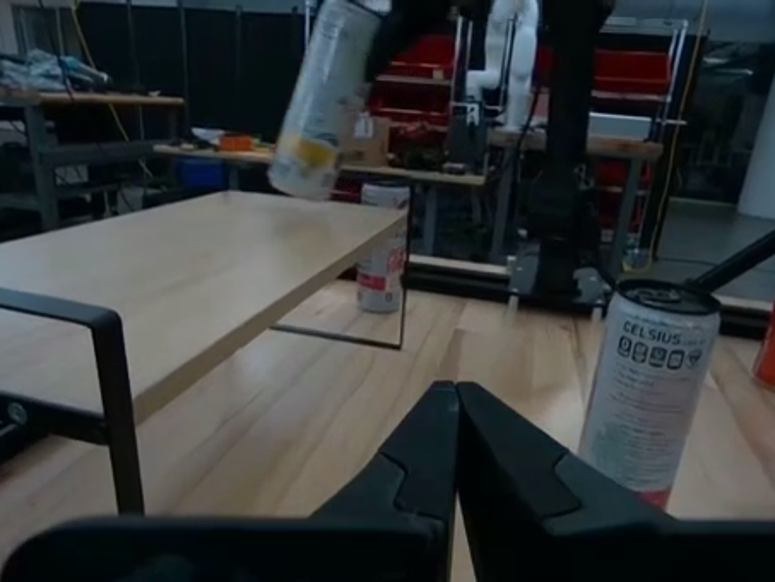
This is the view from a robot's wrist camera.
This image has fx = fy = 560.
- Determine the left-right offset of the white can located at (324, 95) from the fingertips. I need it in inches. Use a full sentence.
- Compared with the fingertips, the white can located at (324, 95) sits off to the side by 3.1 inches to the left.
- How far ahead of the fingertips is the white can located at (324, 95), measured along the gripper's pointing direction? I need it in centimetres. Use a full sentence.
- Projected onto the approach axis, the distance from the fingertips to the white can located at (324, 95) comes to 37.1 centimetres.
